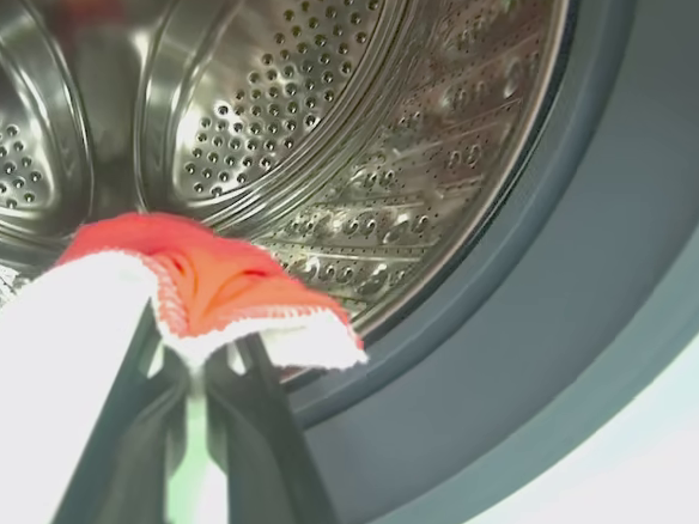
the surface at x=651, y=312 or the surface at x=640, y=468 nearer to camera
The surface at x=651, y=312
How far does the surface at x=640, y=355 lie from the point of view of this shot (centimetres)?
16.8 centimeters
what depth is the surface at x=571, y=181 at
Measure in centimetres.
19.2 centimeters
How far back from the lens is the surface at x=462, y=303 (centimetres)?
22.3 centimeters
